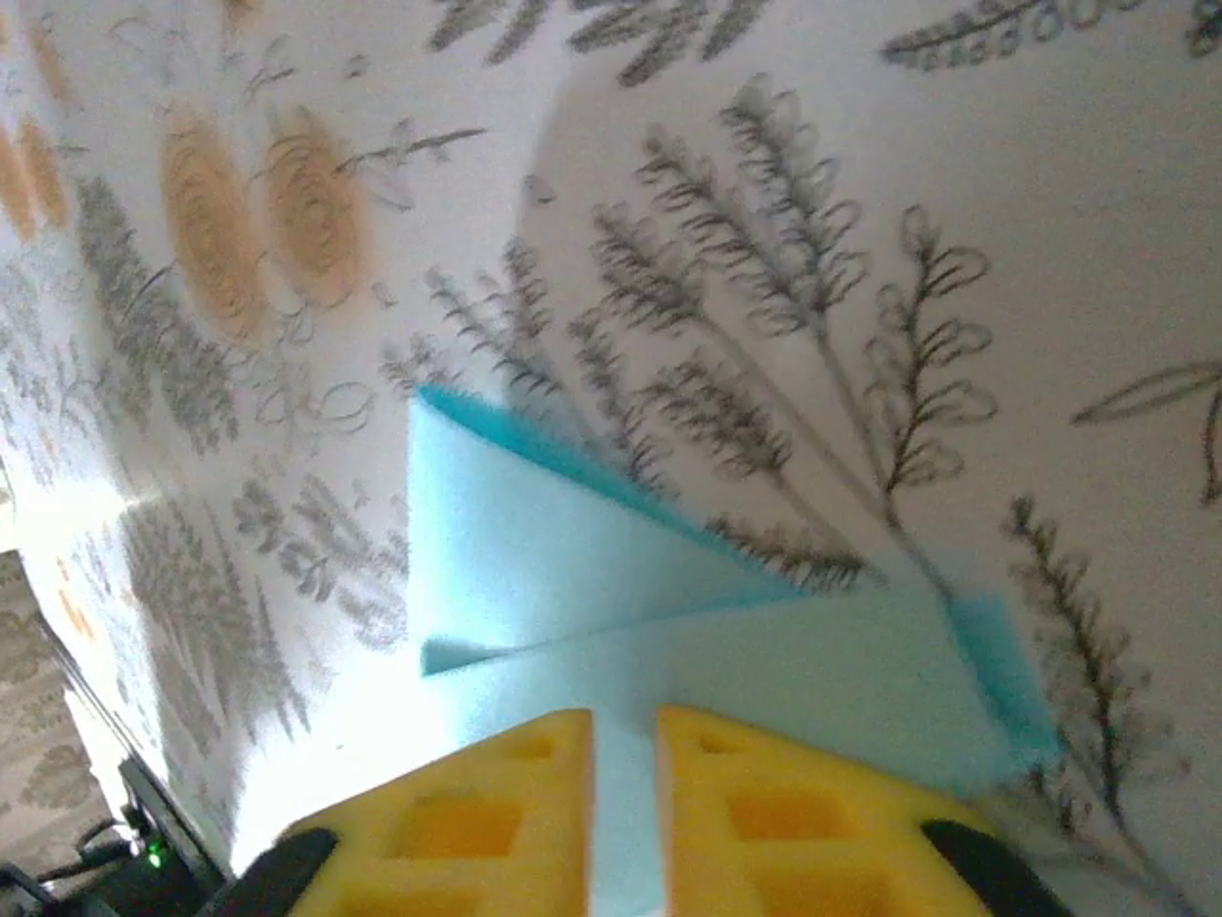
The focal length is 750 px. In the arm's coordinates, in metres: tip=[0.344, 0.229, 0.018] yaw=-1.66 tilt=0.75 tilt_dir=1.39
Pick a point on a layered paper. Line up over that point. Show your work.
Layered paper: at (573, 554)
Where the gripper would land: (645, 726)
Gap right in the image: about -0.013 m
Gap up in the image: about 0.020 m
Image right, in the arm's axes = (cos(yaw), sin(yaw)) = (cos(-1.66), sin(-1.66)) = (-0.089, -0.996)
Image up, in the arm's axes = (-sin(yaw), cos(yaw)) = (0.996, -0.089)
Move = gap right * image right + gap up * image up = -0.013 * (-0.089, -0.996) + 0.020 * (0.996, -0.089) = (0.021, 0.011) m
New position = tip + move = (0.344, 0.229) + (0.021, 0.011) = (0.365, 0.240) m
Distance to move = sqrt(0.021^2 + 0.011^2) = 0.024 m
Lined up before moving (within 0.02 m)? 0.024 >= 0.02, so no
